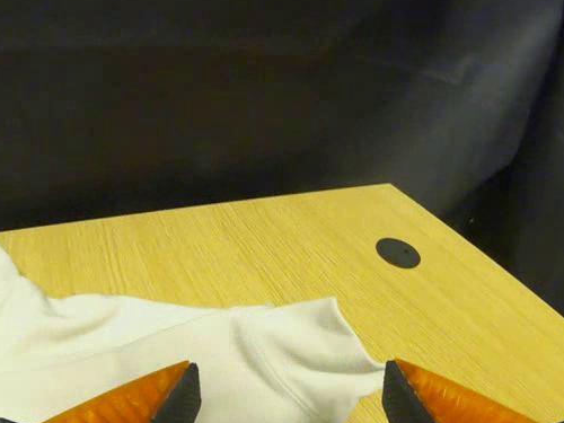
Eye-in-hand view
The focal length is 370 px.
The surface at x=135, y=274 appears at a camera distance of 281 mm.
Measured from the camera, the cream garment located at x=52, y=353 is 180 mm away.
Between the surface at x=261, y=69 and the surface at x=455, y=18, the nearer to the camera turns out to be the surface at x=261, y=69.
The extra depth of the surface at x=299, y=98 over the surface at x=206, y=255 is 67 mm.
When the surface at x=281, y=406 and the surface at x=260, y=63 are compared by distance to the camera, the closer is the surface at x=281, y=406.
